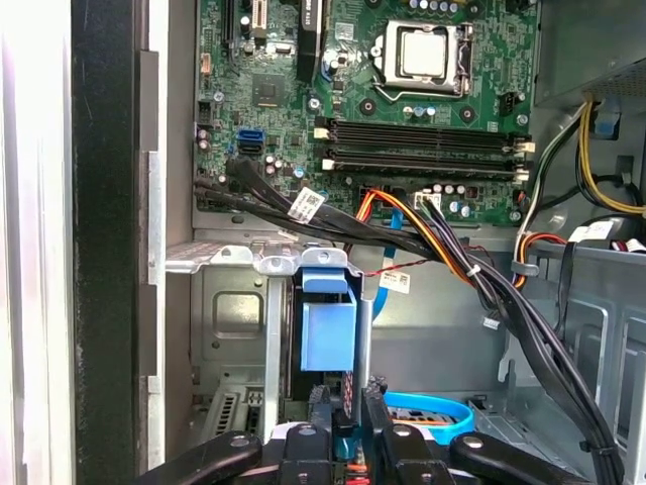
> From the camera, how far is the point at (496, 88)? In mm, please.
295
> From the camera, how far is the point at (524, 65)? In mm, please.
296
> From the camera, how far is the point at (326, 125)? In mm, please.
270
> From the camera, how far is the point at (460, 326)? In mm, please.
328
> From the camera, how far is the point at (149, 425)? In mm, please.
138
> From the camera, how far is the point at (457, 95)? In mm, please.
290
